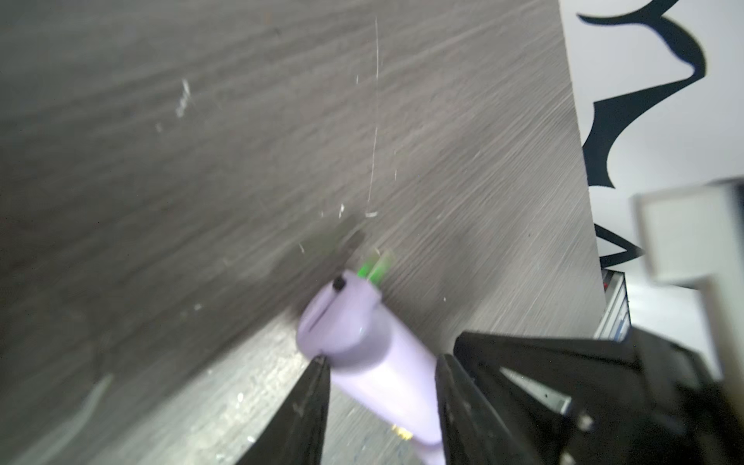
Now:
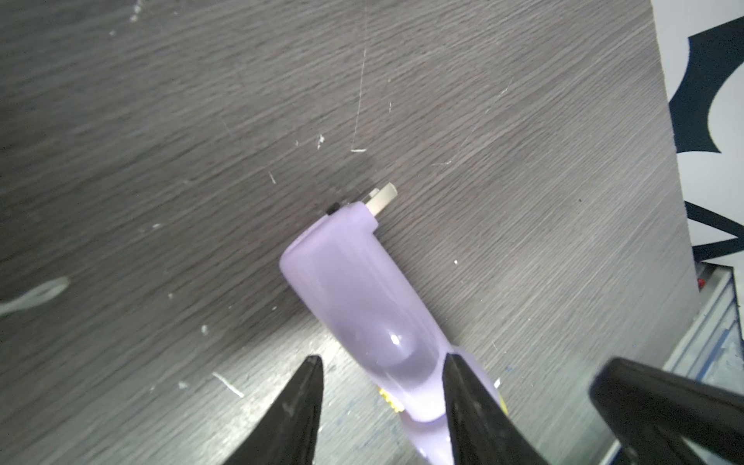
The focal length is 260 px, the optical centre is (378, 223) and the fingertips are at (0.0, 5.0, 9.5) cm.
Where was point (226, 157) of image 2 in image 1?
[262, 233]
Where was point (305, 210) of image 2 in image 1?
[329, 272]
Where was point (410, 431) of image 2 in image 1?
[418, 451]
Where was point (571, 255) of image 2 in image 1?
[524, 280]
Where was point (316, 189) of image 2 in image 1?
[338, 252]
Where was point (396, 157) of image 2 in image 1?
[400, 217]
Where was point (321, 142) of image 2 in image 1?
[342, 211]
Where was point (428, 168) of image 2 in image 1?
[424, 223]
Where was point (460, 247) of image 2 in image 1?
[448, 286]
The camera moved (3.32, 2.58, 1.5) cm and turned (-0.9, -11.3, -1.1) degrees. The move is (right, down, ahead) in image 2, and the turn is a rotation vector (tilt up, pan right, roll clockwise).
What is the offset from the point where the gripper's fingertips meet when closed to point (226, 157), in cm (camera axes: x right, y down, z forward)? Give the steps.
In image 1: (262, 233)
Lens distortion: small
Without the rotation = (262, 233) rotated by (0.9, 11.3, 1.1) degrees = (319, 227)
Parallax in x = 319 - 226 = 93 px
Pixels from centre = 319 - 378 = -59 px
Depth = (focal length * move right - pixels from centre * move ahead) / parallax = (260 * 3.32 - (-59) * 1.5) / 93 = (863.2 - (-88.5)) / 93 = 951.7 / 93 = 10.2 cm
Right of the camera ~ -6.0 cm
Down from the camera ~ -2.4 cm
Offset = (right, down, depth) - fingertips = (-6.0, -2.4, 10.2) - (0.0, 5.0, 9.5) = (-6.0, -7.4, 0.7) cm
If I closed now, would that point be between the fingertips? no
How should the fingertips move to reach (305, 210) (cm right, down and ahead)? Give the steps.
In image 1: (329, 272)
Lens distortion: small
Without the rotation = (329, 272) rotated by (0.9, 11.3, 1.1) degrees = (380, 267)
Parallax in x = 380 - 305 = 75 px
Pixels from centre = 380 - 378 = 2 px
Depth = (focal length * move right - pixels from centre * move ahead) / parallax = (260 * 3.32 - 2 * 1.5) / 75 = (863.2 - 3) / 75 = 860.2 / 75 = 11.5 cm
Right of the camera = (x - centre x) * depth / focal length = (305 - 378) * 11.5 / 260 = -3.2 cm
Down from the camera = (y - centre y) * depth / focal length = (210 - 223) * 11.5 / 260 = -0.6 cm
Offset = (right, down, depth) - fingertips = (-3.2, -0.6, 11.5) - (0.0, 5.0, 9.5) = (-3.2, -5.6, 2.0) cm
If I closed now, would that point be between the fingertips? no
